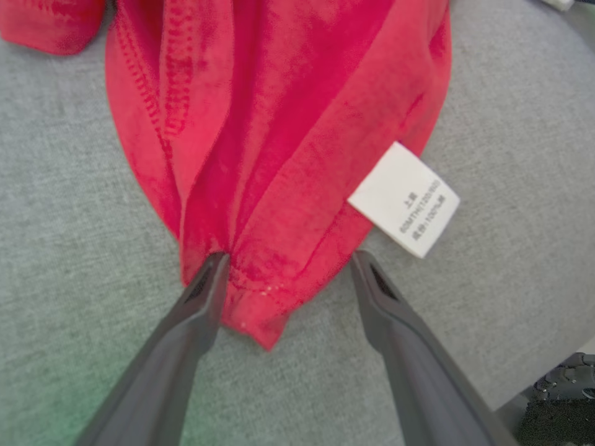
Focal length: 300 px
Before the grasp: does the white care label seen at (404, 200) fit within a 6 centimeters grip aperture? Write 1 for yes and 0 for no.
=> 1
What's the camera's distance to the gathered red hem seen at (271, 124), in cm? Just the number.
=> 10.9
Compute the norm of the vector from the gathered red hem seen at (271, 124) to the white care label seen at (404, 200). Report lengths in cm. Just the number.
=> 5.6
